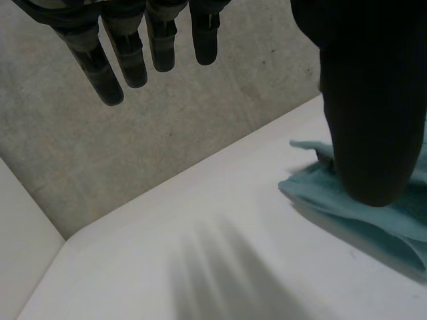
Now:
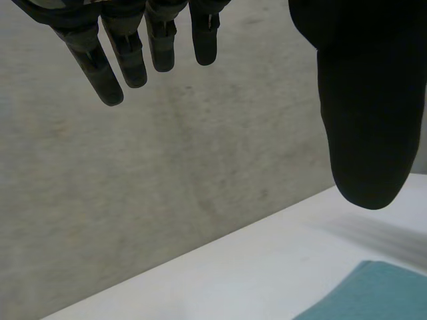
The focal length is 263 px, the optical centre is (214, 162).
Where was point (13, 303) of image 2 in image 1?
[88, 195]
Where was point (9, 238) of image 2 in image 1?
[70, 137]
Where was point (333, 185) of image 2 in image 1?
hidden
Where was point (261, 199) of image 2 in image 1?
[307, 79]
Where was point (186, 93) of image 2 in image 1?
out of view
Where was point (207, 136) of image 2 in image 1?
[239, 12]
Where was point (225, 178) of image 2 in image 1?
[265, 58]
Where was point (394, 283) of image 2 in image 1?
out of view
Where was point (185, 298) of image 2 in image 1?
[242, 163]
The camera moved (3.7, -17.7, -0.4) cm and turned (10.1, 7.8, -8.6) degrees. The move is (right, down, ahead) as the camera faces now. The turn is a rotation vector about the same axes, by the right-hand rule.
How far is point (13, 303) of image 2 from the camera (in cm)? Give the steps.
In image 1: (88, 195)
Lens distortion: small
With the camera's turn undone = (88, 195) rotated by (-10.1, -7.8, 8.6) degrees = (27, 224)
Shift in y = 224 − 303 = -79 px
Pixels from centre = 224 − 162 = 62 px
Depth = (focal length × move down − pixels from centre × move ahead) ÷ shift = (263 × (-17.7) − 62 × (-0.4)) ÷ (-79) = (-4655.1 − (-24.8)) ÷ (-79) = -4630.3 ÷ (-79) = 58.6 cm
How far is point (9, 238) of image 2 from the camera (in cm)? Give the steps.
In image 1: (70, 137)
Lens distortion: small
With the camera's turn undone = (70, 137) rotated by (-10.1, -7.8, 8.6) degrees = (23, 157)
Shift in y = 157 − 238 = -81 px
Pixels from centre = 157 − 162 = -5 px
Depth = (focal length × move down − pixels from centre × move ahead) ÷ shift = (263 × (-17.7) − (-5) × (-0.4)) ÷ (-81) = (-4655.1 − 2) ÷ (-81) = -4657.1 ÷ (-81) = 57.5 cm
